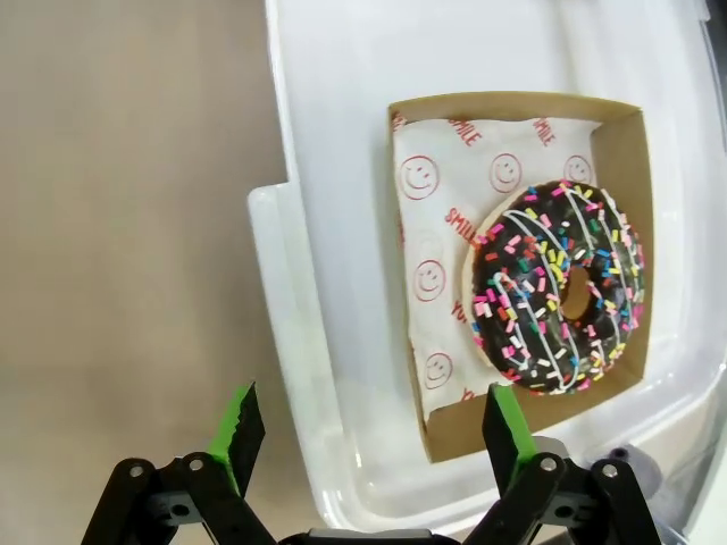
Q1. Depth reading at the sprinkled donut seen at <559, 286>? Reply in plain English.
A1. Looks like 15.1 cm.

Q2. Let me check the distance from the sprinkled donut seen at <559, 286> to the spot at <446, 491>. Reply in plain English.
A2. I'd say 12.5 cm.

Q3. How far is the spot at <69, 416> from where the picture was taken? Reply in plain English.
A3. 16.1 cm, roughly.

